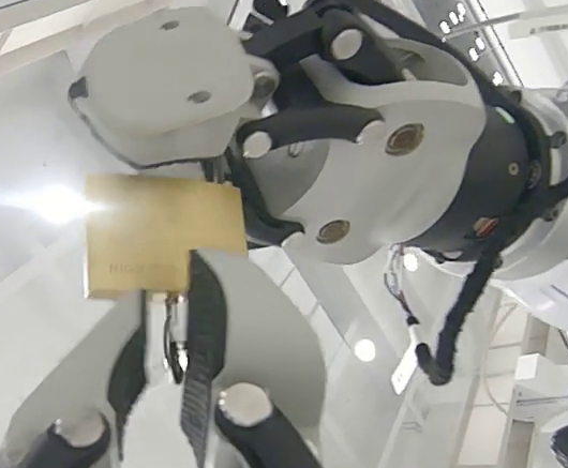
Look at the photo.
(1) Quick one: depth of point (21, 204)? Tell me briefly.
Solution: That's 4.38 m.
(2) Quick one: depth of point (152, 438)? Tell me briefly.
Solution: That's 4.11 m.
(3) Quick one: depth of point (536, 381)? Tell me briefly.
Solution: That's 6.40 m.
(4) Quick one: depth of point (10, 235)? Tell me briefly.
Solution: That's 4.23 m.
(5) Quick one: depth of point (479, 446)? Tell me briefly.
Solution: That's 6.24 m.
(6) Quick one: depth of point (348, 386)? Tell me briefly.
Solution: That's 5.51 m.
